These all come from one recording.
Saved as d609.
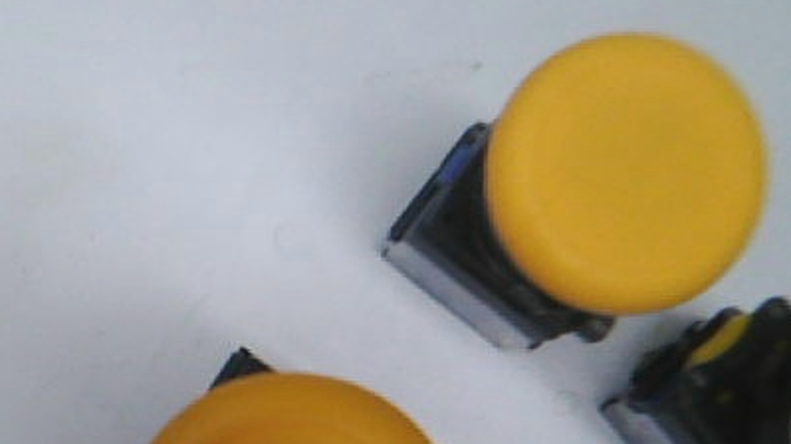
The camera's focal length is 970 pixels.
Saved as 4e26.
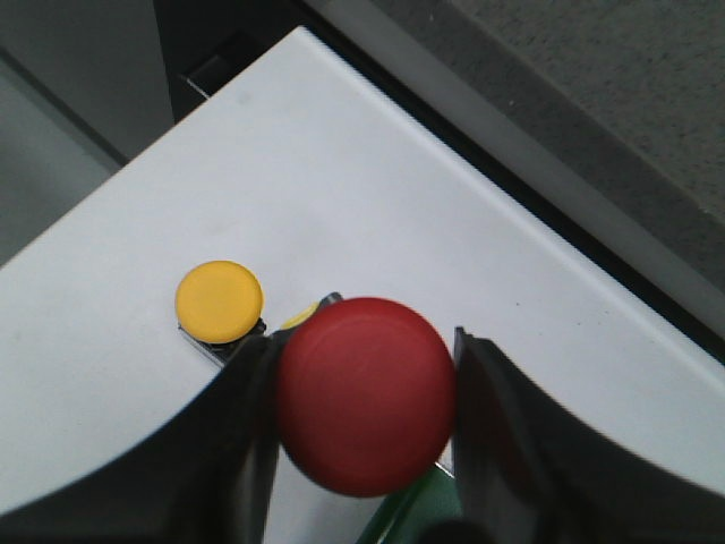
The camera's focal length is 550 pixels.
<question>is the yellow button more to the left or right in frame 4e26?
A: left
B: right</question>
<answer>A: left</answer>
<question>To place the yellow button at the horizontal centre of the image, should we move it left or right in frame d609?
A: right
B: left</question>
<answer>B: left</answer>
